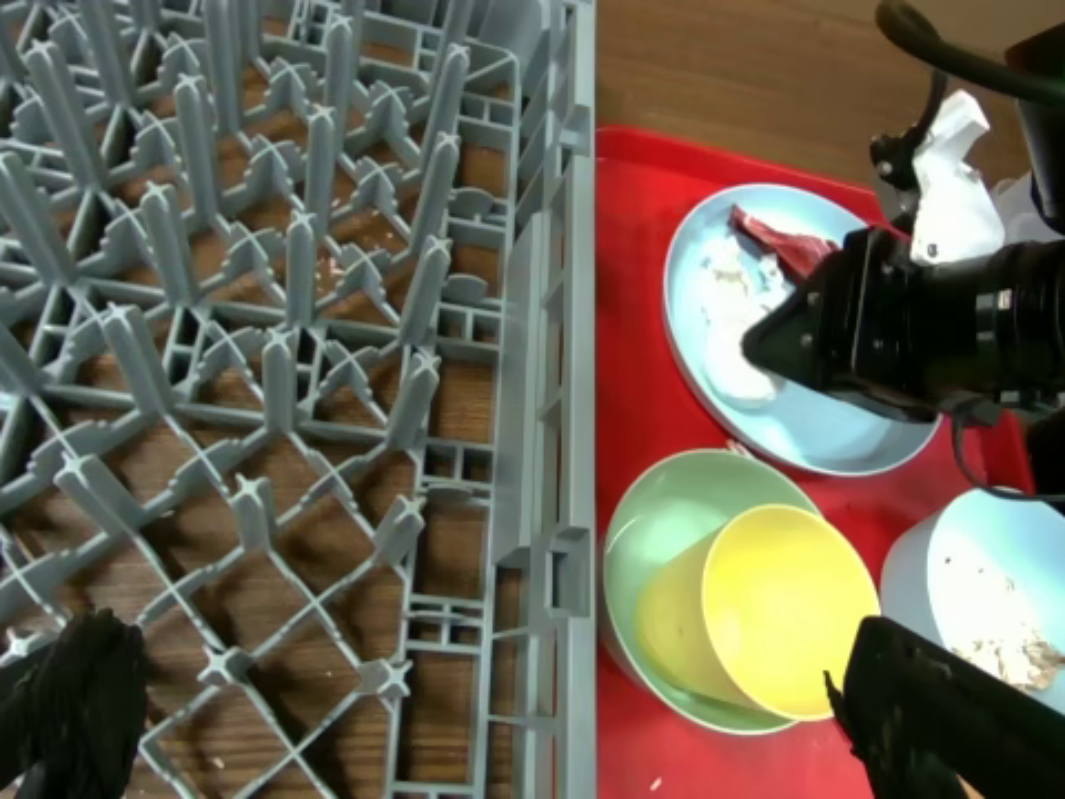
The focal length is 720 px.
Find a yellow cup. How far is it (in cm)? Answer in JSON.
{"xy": [753, 607], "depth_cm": 32.0}
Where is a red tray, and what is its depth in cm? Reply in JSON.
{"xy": [660, 174], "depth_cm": 44.9}
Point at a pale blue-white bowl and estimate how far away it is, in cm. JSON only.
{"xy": [808, 429], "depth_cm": 39.9}
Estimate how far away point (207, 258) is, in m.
0.35
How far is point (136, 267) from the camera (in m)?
0.33
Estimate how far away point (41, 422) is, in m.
0.30
